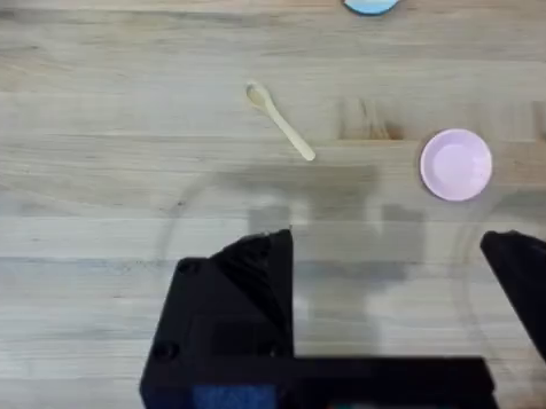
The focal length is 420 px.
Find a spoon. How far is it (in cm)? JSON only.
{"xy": [257, 92], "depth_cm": 46.2}
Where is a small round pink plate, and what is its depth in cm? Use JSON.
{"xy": [455, 159], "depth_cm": 46.3}
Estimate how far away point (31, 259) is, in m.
0.461
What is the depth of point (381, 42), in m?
0.464
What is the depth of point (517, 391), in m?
0.477
